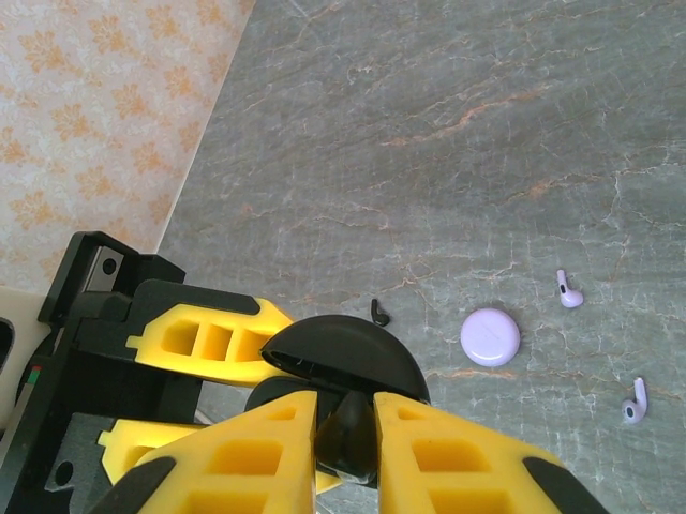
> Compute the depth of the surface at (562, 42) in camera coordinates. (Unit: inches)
Relative to the camera, the surface at (562, 42) sits at a depth of 15.8 inches.
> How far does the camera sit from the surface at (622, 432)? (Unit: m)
The surface at (622, 432) appears at a camera distance of 0.304 meters.
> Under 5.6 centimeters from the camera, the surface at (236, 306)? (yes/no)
no
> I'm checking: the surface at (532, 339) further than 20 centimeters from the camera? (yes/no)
yes
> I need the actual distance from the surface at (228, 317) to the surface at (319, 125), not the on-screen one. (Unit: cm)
Going straight from the surface at (228, 317) to the surface at (319, 125) covers 46.4 centimeters.
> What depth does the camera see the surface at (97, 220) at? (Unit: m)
The surface at (97, 220) lies at roughly 0.684 meters from the camera.
